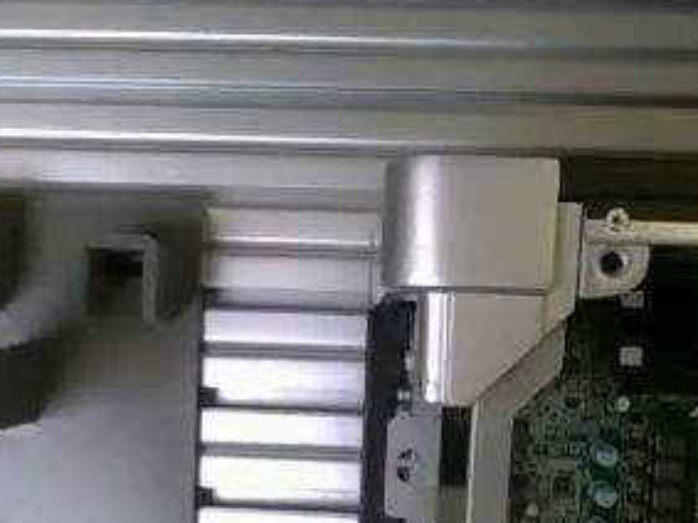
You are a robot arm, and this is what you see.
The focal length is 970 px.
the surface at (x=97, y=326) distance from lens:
374 millimetres
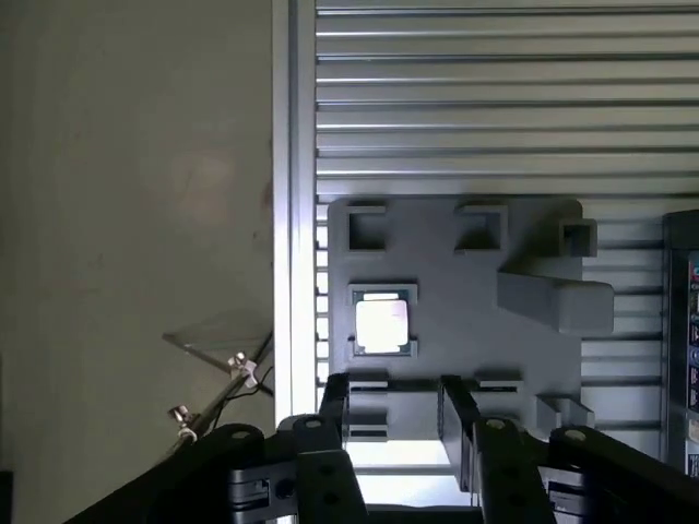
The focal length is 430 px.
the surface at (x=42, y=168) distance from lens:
1177 millimetres
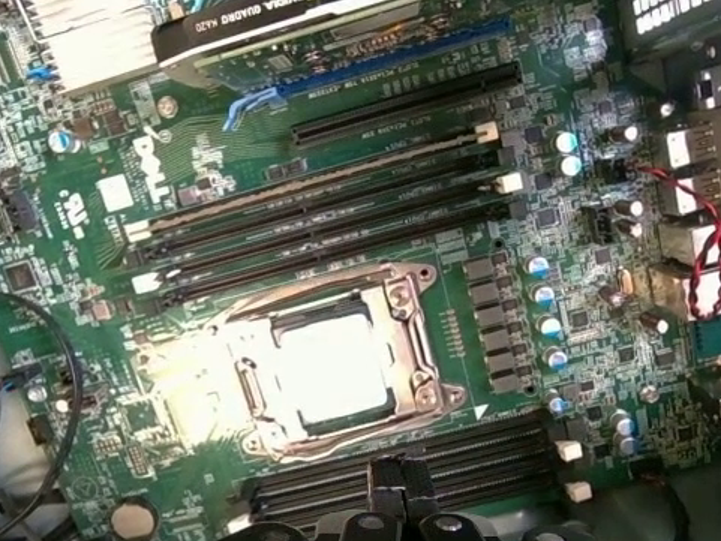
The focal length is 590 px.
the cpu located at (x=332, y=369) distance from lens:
248 millimetres
